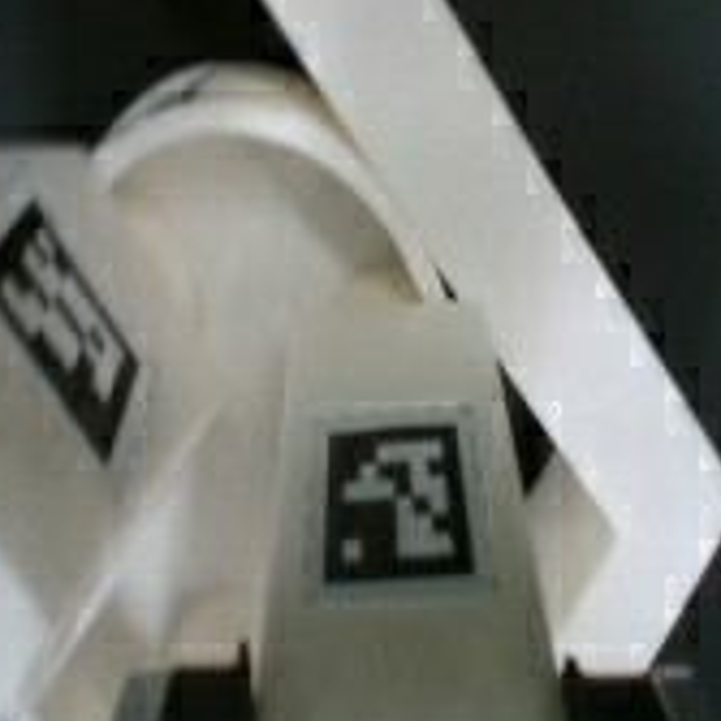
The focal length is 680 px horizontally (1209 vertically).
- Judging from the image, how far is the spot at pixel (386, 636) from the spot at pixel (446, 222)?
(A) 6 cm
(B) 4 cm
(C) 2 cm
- A
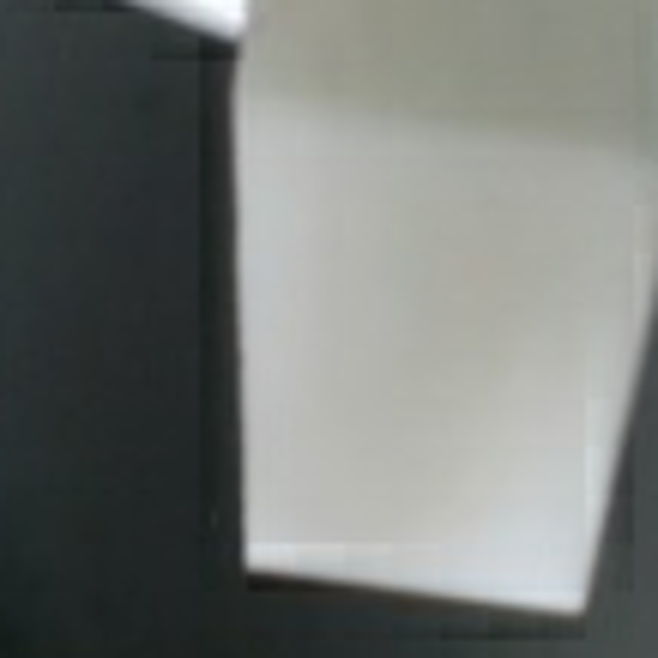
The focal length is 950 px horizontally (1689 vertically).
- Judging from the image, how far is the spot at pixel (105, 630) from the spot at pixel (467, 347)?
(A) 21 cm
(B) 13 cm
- A
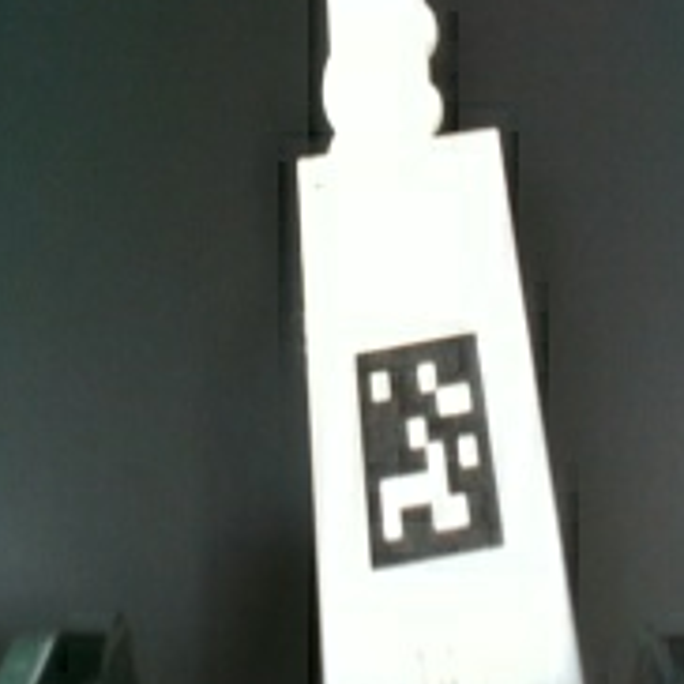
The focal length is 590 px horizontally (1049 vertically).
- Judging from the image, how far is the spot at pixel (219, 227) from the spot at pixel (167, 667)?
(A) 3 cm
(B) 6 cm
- B
